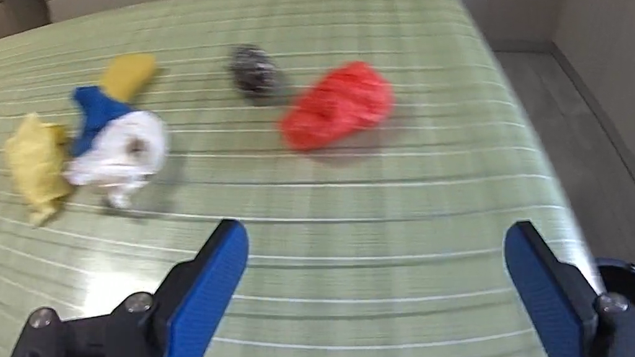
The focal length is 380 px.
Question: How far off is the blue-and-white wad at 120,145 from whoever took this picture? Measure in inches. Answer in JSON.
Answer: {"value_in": 10.9}

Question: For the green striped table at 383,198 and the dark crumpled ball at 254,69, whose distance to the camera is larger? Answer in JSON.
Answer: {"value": "dark crumpled ball"}

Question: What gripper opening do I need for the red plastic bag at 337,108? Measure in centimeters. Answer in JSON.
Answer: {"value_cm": 5.8}

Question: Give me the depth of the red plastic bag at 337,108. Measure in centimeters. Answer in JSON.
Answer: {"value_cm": 31.9}

